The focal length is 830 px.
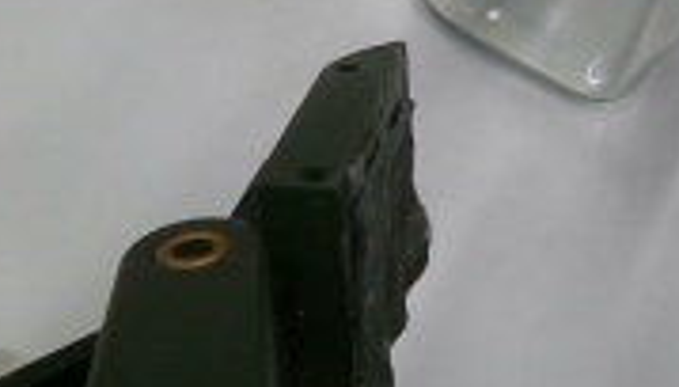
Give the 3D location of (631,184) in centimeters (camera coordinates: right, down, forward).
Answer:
(8.0, -0.2, 21.7)

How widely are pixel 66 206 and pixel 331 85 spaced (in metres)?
0.116

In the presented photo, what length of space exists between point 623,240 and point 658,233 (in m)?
0.011

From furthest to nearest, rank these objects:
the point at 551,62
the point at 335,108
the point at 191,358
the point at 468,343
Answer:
the point at 551,62 → the point at 468,343 → the point at 335,108 → the point at 191,358

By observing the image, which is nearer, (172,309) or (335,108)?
(172,309)

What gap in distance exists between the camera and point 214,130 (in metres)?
0.207

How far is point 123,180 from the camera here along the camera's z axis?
19.9cm

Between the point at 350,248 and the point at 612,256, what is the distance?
14.7 cm

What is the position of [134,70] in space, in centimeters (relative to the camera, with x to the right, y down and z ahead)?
(-4.9, -3.1, 21.1)

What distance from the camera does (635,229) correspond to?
211 mm

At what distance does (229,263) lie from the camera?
0.073 meters

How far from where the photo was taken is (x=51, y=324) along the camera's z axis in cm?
18.5

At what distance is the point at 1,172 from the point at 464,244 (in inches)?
4.12

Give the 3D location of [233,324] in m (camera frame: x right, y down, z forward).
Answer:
(-0.008, 0.010, 0.066)

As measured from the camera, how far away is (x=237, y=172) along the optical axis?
0.204 meters

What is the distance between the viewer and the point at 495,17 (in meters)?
0.212

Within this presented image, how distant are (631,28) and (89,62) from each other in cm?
13.3

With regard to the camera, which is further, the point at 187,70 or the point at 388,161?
the point at 187,70

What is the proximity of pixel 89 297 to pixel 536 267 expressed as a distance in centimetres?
10.1

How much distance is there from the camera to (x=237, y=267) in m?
0.072

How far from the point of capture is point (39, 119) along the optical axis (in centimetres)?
20.3

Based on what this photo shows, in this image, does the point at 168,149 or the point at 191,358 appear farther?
the point at 168,149

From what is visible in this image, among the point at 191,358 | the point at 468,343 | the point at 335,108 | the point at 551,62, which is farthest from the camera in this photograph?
the point at 551,62
